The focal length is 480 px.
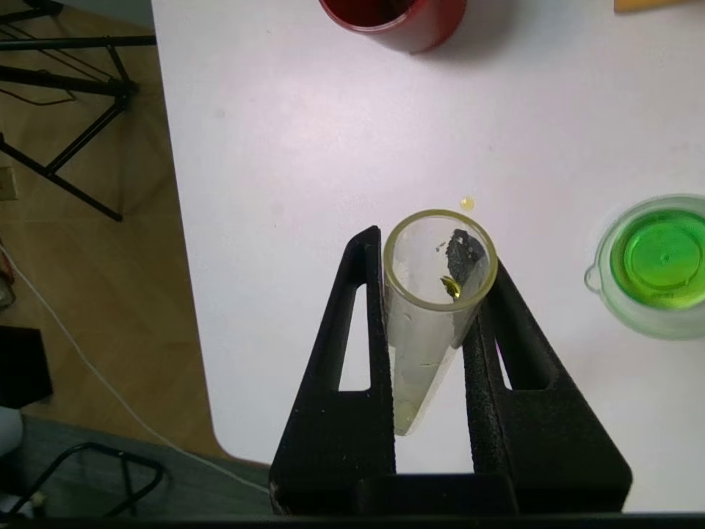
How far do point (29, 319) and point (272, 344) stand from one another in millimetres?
1947

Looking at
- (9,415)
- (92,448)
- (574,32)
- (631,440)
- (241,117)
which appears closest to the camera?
(574,32)

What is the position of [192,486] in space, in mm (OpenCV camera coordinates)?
(-570, 794, 1724)

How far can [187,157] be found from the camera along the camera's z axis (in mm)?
473

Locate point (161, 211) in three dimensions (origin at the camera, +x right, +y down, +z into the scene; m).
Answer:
(-0.610, -0.171, 1.552)

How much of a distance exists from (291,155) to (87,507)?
2.18 m

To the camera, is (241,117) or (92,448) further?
(92,448)

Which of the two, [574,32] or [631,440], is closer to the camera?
[574,32]

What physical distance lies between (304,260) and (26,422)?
228.0cm

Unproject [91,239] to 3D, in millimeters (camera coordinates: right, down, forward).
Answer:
(-923, -88, 1727)

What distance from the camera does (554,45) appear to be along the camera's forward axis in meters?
0.31

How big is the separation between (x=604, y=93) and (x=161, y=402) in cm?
176.6

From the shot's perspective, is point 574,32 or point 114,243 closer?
point 574,32

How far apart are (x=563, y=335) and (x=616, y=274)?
6.0 centimetres

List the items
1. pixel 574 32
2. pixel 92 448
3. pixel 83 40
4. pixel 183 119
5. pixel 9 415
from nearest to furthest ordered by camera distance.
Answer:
pixel 574 32 < pixel 183 119 < pixel 83 40 < pixel 92 448 < pixel 9 415

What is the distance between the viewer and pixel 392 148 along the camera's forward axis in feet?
1.25

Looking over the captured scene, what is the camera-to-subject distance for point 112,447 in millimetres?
1884

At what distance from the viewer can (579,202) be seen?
326 mm

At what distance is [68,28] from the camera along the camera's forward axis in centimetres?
156.6

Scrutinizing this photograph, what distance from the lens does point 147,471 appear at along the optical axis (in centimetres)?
180.1

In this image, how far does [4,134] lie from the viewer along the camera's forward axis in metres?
1.83

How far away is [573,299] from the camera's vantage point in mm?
340

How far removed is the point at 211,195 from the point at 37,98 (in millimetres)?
1660
